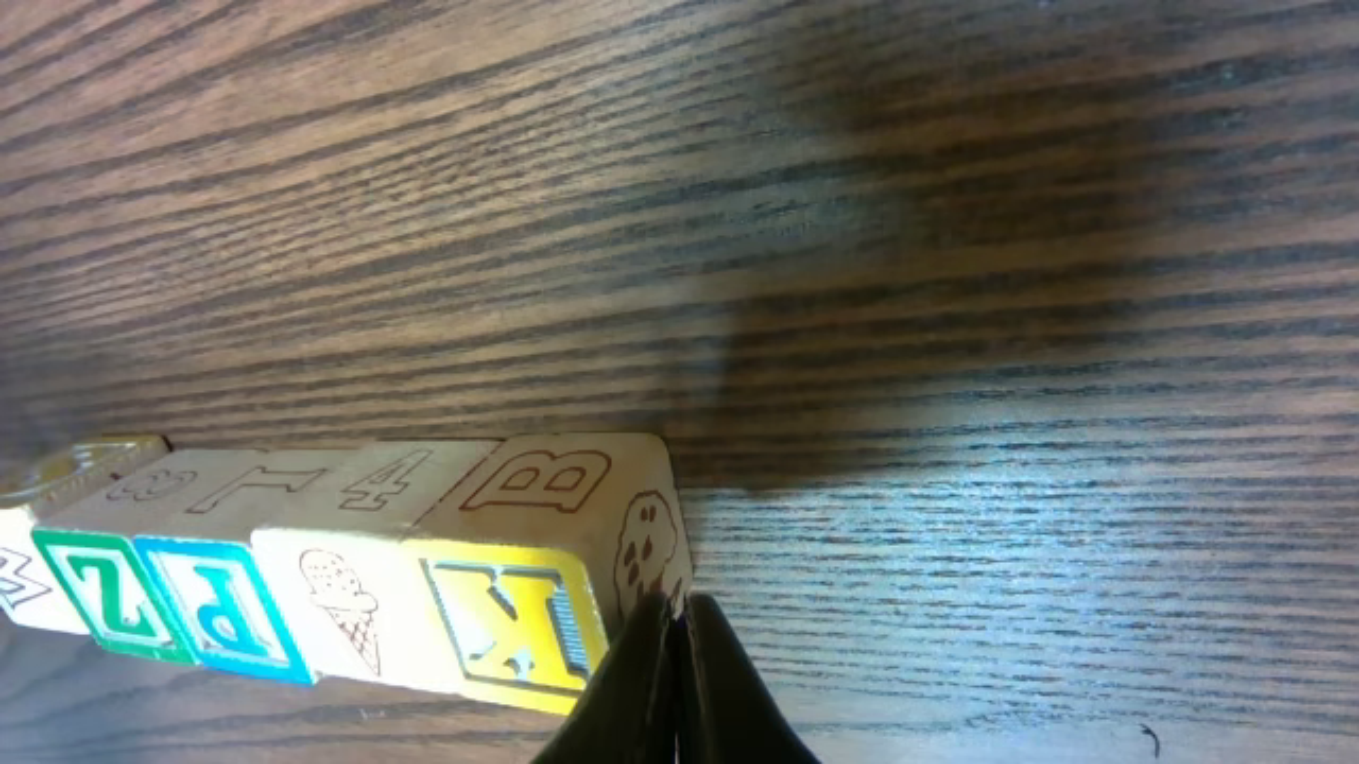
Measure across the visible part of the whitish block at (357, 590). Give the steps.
True size ≈ 4.0 cm
Edges: (343, 675), (383, 441)
Apparent size = sqrt((383 - 343)^2 + (675 - 441)^2) = 237 px
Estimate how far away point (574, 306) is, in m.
0.105
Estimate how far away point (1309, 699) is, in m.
0.093
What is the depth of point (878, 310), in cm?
9.0
